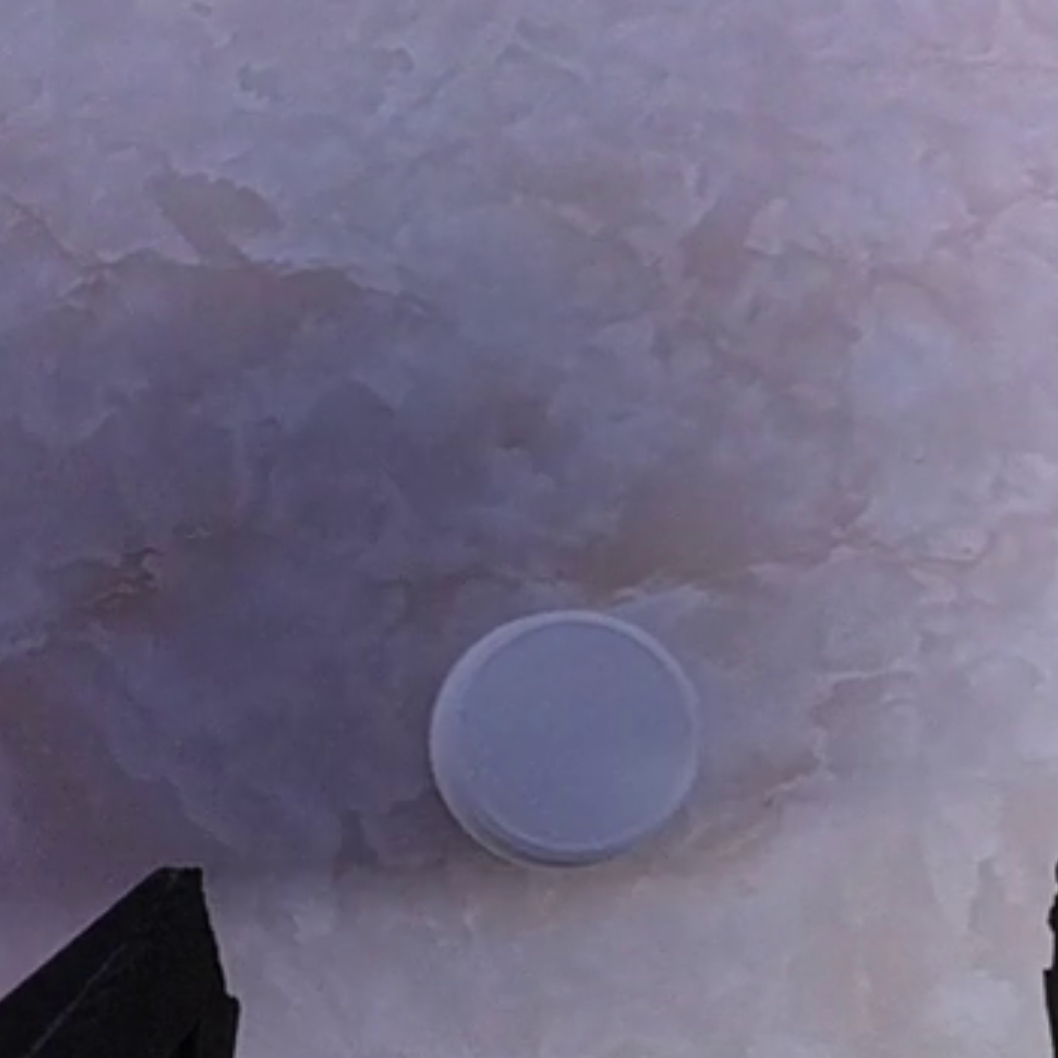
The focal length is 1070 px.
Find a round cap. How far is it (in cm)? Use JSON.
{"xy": [569, 714], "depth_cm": 11.4}
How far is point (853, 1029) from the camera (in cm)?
15.8
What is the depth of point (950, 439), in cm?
19.9
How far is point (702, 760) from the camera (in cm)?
17.2
